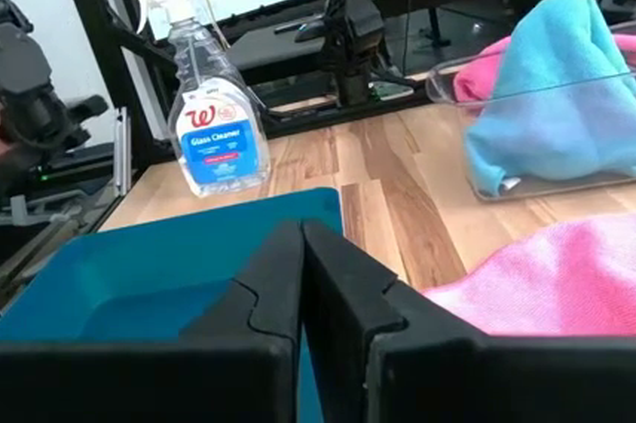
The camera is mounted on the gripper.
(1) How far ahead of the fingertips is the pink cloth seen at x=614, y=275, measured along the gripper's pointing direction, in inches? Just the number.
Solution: 5.8
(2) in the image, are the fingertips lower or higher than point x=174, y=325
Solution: higher
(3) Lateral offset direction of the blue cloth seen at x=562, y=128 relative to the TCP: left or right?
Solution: right
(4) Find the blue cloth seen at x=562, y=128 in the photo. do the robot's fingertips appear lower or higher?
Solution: lower
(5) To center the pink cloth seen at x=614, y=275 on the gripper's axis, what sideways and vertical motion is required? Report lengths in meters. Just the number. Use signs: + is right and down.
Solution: (+0.202, +0.110)
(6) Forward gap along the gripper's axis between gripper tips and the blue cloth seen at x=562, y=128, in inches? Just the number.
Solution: 11.7
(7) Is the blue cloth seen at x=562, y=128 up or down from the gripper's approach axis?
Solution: down
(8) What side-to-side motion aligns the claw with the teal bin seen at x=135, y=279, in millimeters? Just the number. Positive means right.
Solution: -126
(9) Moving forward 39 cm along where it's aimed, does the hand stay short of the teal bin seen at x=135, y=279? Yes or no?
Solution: no
